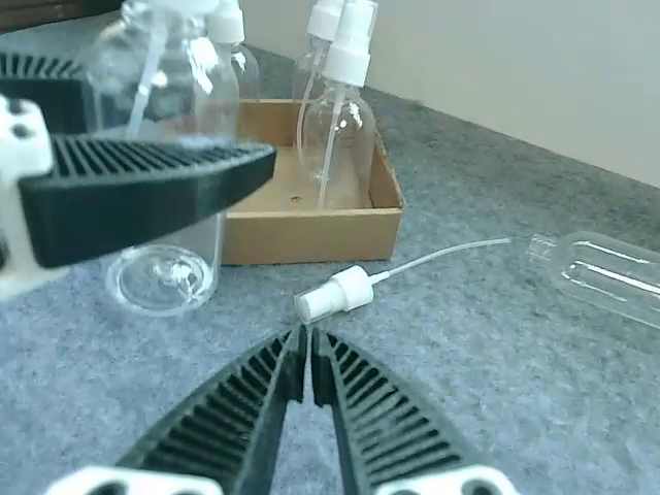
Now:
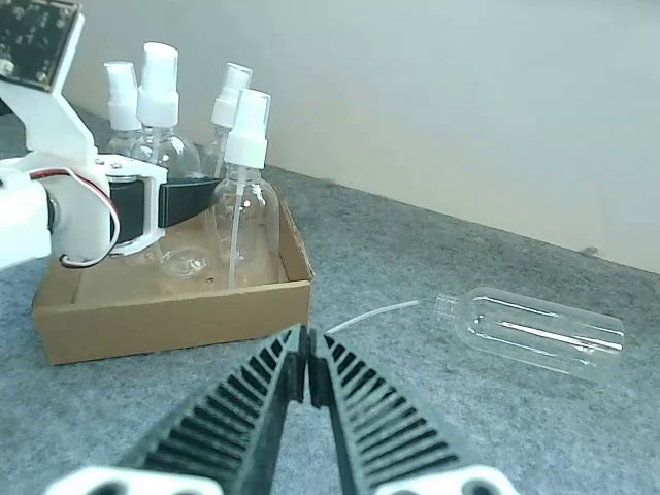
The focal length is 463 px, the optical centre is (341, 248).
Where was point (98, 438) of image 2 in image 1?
[195, 339]
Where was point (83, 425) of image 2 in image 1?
[181, 326]
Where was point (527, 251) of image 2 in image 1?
[633, 195]
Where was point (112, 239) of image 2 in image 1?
moved
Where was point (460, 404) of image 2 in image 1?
[547, 349]
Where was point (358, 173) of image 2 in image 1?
[450, 96]
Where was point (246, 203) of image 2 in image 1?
[343, 123]
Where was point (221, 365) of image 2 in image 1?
[306, 284]
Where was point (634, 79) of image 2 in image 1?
out of view
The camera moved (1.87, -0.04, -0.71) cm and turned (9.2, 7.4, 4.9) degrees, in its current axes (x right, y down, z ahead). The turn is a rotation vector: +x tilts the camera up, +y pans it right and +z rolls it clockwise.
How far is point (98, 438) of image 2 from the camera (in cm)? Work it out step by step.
Same point in image 1: (195, 339)
Lens distortion: small
With the camera's turn undone = (195, 339) rotated by (-9.2, -7.4, -4.9) degrees = (129, 443)
Shift in x = 129 − 98 = 31 px
Pixels from centre = 129 − 341 = -212 px
Depth = (focal length × move right − pixels from centre × move ahead) ÷ shift = (463 × 1.87 − (-212) × (-0.71)) ÷ 31 = (865.81 − 150.52) ÷ 31 = 715.29 ÷ 31 = 23.1 cm
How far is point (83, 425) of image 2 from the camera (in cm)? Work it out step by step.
Same point in image 1: (181, 326)
Lens distortion: small
With the camera's turn undone = (181, 326) rotated by (-9.2, -7.4, -4.9) degrees = (113, 430)
Shift in x = 113 − 83 = 30 px
Pixels from centre = 113 − 341 = -228 px
Depth = (focal length × move right − pixels from centre × move ahead) ÷ shift = (463 × 1.87 − (-228) × (-0.71)) ÷ 30 = (865.81 − 161.88) ÷ 30 = 703.93 ÷ 30 = 23.5 cm
